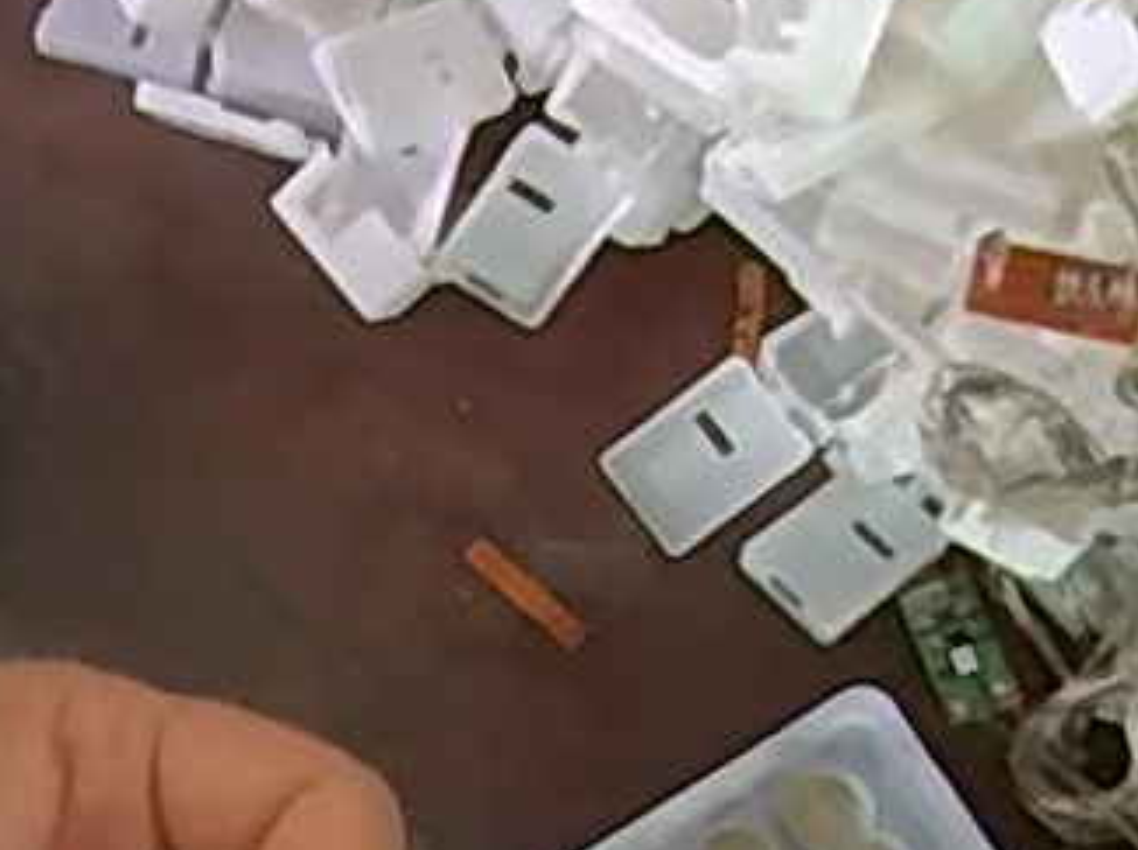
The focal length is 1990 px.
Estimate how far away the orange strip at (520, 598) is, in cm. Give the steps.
Endpoints: (467, 545), (583, 642)
Actual size ~ 2.3 cm
Size in pixels = sqrt((583 - 467)**2 + (642 - 545)**2) = 151 px
Distance from the camera = focal length * actual size / size in pixels = 1990 * 2.3 / 151 = 30.3 cm
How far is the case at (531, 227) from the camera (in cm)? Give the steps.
Endpoints: (589, 145), (482, 302)
Actual size ~ 2.9 cm
Size in pixels = sqrt((589 - 482)**2 + (302 - 145)**2) = 190 px
Distance from the camera = focal length * actual size / size in pixels = 1990 * 2.9 / 190 = 30.4 cm
